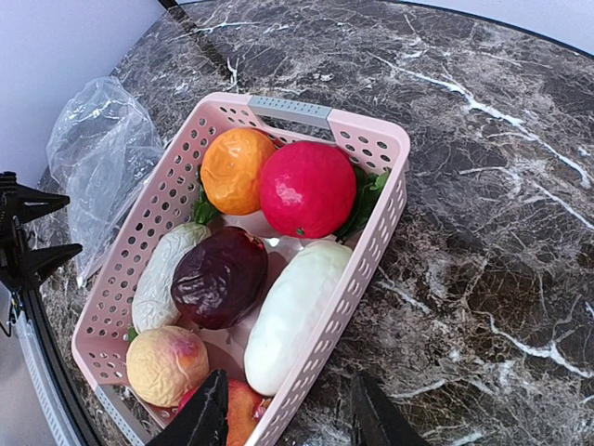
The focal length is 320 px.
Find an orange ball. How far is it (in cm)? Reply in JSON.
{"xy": [236, 157], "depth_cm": 27.2}
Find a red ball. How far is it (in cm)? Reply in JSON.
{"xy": [308, 180], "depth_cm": 21.7}
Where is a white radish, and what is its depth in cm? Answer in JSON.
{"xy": [295, 302], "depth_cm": 20.9}
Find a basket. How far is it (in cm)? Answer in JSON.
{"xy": [376, 144], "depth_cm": 20.8}
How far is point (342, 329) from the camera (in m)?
0.236
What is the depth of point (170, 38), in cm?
59.1
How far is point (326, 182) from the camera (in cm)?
21.8
